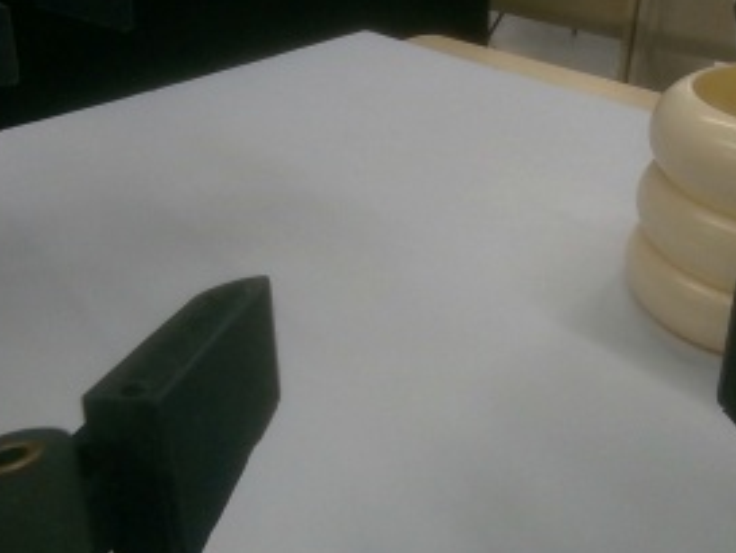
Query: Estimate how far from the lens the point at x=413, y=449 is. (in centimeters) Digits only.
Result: 21.8
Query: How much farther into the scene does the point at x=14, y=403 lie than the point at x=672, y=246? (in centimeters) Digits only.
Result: 3.7
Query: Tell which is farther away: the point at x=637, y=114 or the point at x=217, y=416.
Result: point at x=637, y=114
